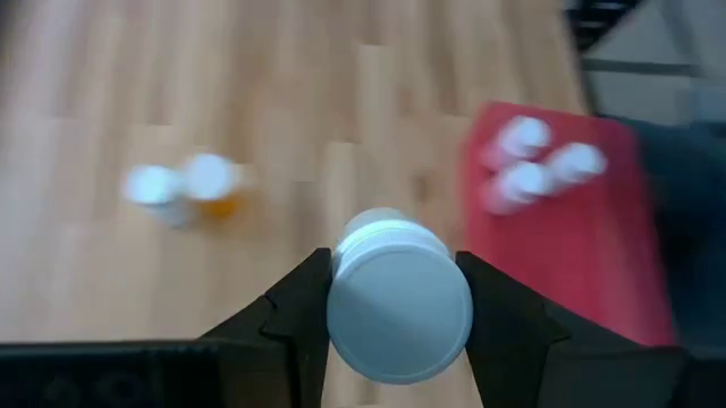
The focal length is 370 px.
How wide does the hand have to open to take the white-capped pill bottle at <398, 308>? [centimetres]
3.5 cm
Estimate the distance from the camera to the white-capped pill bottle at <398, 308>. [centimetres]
8.8 cm
